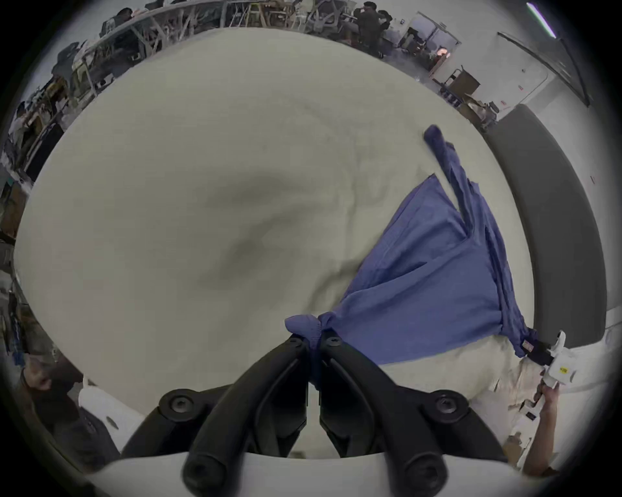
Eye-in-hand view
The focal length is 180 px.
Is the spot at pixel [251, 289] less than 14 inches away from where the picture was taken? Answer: Yes
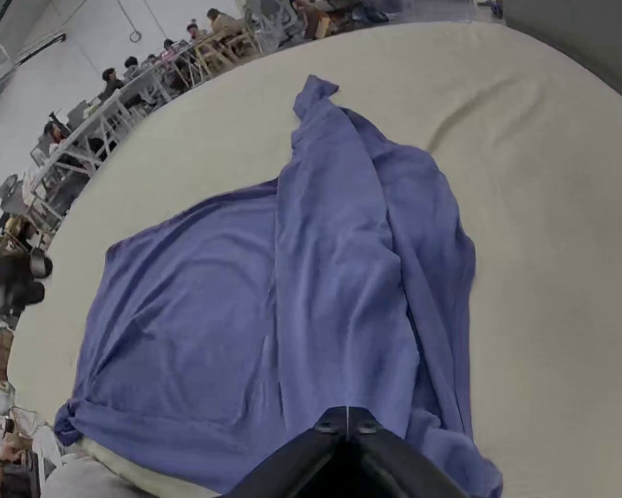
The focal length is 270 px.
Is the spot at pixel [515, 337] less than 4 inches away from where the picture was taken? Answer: No
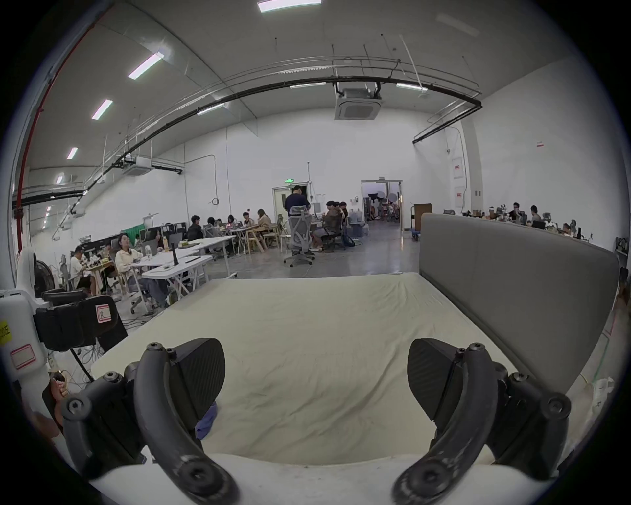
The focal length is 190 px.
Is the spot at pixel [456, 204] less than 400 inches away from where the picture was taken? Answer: Yes
